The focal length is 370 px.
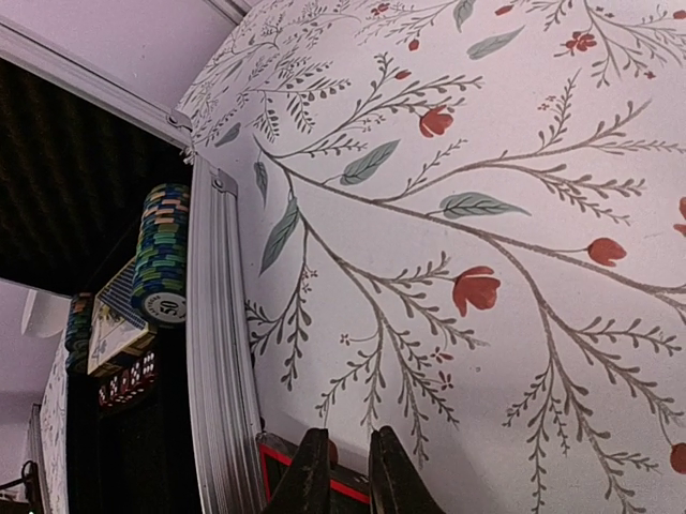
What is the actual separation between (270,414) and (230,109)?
24.2cm

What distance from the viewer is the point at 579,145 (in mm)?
100

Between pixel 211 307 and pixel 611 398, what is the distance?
14.8 centimetres

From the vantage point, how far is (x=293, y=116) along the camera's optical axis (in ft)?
0.691

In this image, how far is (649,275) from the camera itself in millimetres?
75

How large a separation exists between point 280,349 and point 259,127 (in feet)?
0.502

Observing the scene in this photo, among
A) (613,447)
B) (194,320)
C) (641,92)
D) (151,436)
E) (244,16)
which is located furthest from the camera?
(244,16)

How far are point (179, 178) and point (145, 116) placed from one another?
0.137 feet

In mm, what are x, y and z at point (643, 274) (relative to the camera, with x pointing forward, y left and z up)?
(76, -81, -5)

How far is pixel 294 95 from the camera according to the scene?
0.722ft

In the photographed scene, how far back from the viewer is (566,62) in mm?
112

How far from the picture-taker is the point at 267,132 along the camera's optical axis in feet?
0.728

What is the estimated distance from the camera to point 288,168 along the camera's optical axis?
189 millimetres

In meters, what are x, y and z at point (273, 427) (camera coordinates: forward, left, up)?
(0.132, 0.028, -0.068)

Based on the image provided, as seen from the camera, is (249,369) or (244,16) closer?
(249,369)

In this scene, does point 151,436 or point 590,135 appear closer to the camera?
point 590,135

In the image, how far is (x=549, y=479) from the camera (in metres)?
0.072
